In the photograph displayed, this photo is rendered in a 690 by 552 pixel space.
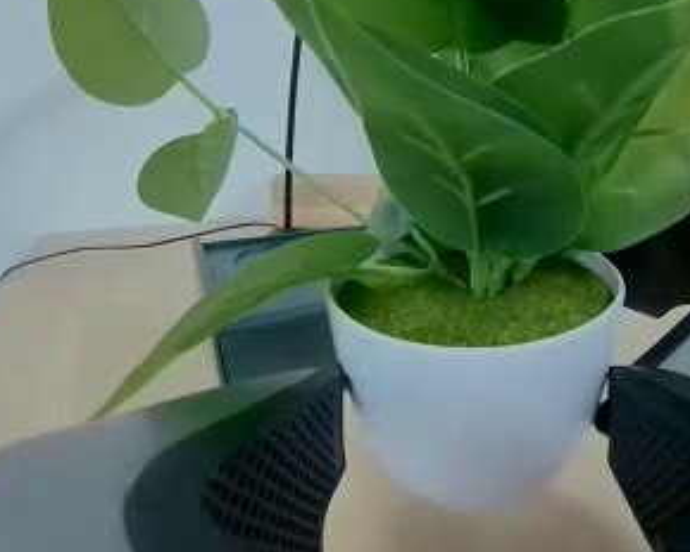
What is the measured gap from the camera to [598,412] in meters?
0.08

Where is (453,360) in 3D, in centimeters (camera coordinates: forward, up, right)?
(6.4, -1.6, 1.9)

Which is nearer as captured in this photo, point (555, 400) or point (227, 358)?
point (555, 400)

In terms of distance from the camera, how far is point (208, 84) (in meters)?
0.59

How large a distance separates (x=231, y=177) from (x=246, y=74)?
0.19 m

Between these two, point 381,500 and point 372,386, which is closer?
point 372,386

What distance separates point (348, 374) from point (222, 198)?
0.64 m

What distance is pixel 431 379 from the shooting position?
69mm

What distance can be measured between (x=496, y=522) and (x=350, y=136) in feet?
2.35

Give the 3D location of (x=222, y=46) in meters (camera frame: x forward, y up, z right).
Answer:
(0.572, 0.384, -0.239)

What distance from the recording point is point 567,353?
0.204 feet

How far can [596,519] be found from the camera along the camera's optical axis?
0.462ft

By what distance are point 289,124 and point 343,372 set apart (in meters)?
0.47

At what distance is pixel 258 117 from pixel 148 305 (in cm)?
40.9

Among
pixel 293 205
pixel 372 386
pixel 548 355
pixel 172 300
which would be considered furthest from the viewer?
pixel 293 205

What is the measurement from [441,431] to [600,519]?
5.97 inches

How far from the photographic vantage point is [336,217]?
24.62 inches

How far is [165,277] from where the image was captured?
0.45 m

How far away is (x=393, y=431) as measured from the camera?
8.6cm

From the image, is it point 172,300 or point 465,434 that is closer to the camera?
point 465,434

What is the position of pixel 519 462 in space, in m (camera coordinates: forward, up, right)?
(0.077, -0.047, 0.038)

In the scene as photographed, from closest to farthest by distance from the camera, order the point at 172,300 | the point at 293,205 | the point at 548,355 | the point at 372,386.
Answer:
1. the point at 548,355
2. the point at 372,386
3. the point at 172,300
4. the point at 293,205

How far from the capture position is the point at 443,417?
0.07 meters
